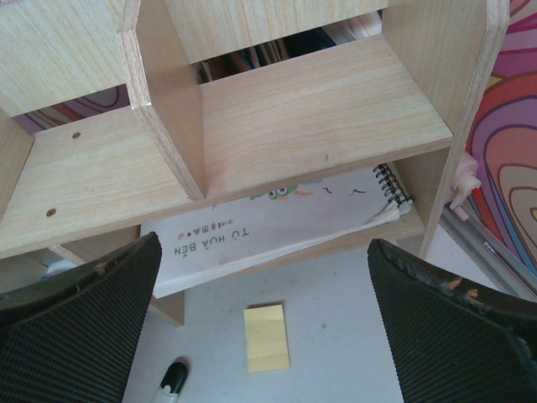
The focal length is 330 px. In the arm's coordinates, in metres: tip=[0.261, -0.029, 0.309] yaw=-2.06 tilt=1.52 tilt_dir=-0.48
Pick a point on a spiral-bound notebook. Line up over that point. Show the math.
Spiral-bound notebook: at (211, 243)
Going straight down, the gripper lands at: (324, 371)
Offset right in the picture ≈ -0.098 m
Offset up in the picture ≈ 0.104 m
Picture right, in the arm's axes = (cos(yaw), sin(yaw)) = (cos(-2.06), sin(-2.06)) = (-0.470, -0.883)
Picture up, in the arm's axes = (-sin(yaw), cos(yaw)) = (0.883, -0.470)
Move = offset right * picture right + offset up * picture up = -0.098 * (-0.470, -0.883) + 0.104 * (0.883, -0.470) = (0.138, 0.038) m
New position = tip + move = (0.261, -0.029) + (0.138, 0.038) = (0.399, 0.009) m
Length of the move = sqrt(0.138^2 + 0.038^2) = 0.143 m
Already lined up (within 0.02 m)? 0.143 >= 0.02, so no
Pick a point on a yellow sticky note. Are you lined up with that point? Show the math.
Yellow sticky note: at (267, 352)
Going straight down, the gripper lands at: (324, 371)
Offset right in the picture ≈ -0.069 m
Offset up in the picture ≈ 0.025 m
Picture right, in the arm's axes = (cos(yaw), sin(yaw)) = (cos(-2.06), sin(-2.06)) = (-0.470, -0.883)
Picture up, in the arm's axes = (-sin(yaw), cos(yaw)) = (0.883, -0.470)
Move = offset right * picture right + offset up * picture up = -0.069 * (-0.470, -0.883) + 0.025 * (0.883, -0.470) = (0.055, 0.049) m
New position = tip + move = (0.261, -0.029) + (0.055, 0.049) = (0.316, 0.020) m
Length of the move = sqrt(0.055^2 + 0.049^2) = 0.074 m
Lined up (within 0.02 m)? 0.074 >= 0.02, so no
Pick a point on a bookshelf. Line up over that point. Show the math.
Bookshelf: at (394, 96)
Going straight down, the gripper lands at: (324, 371)
Offset right in the picture ≈ 0.092 m
Offset up in the picture ≈ 0.152 m
Picture right, in the arm's axes = (cos(yaw), sin(yaw)) = (cos(-2.06), sin(-2.06)) = (-0.470, -0.883)
Picture up, in the arm's axes = (-sin(yaw), cos(yaw)) = (0.883, -0.470)
Move = offset right * picture right + offset up * picture up = 0.092 * (-0.470, -0.883) + 0.152 * (0.883, -0.470) = (0.091, -0.153) m
New position = tip + move = (0.261, -0.029) + (0.091, -0.153) = (0.352, -0.182) m
Length of the move = sqrt(0.091^2 + (-0.153)^2) = 0.178 m
Already lined up (within 0.02 m)? 0.178 >= 0.02, so no
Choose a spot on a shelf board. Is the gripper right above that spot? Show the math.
Shelf board: at (332, 111)
Going straight down, the gripper lands at: (324, 371)
Offset right in the picture ≈ 0.043 m
Offset up in the picture ≈ 0.147 m
Picture right, in the arm's axes = (cos(yaw), sin(yaw)) = (cos(-2.06), sin(-2.06)) = (-0.470, -0.883)
Picture up, in the arm's axes = (-sin(yaw), cos(yaw)) = (0.883, -0.470)
Move = offset right * picture right + offset up * picture up = 0.043 * (-0.470, -0.883) + 0.147 * (0.883, -0.470) = (0.110, -0.107) m
New position = tip + move = (0.261, -0.029) + (0.110, -0.107) = (0.371, -0.136) m
Length of the move = sqrt(0.110^2 + (-0.107)^2) = 0.153 m
Lined up (within 0.02 m)? 0.153 >= 0.02, so no
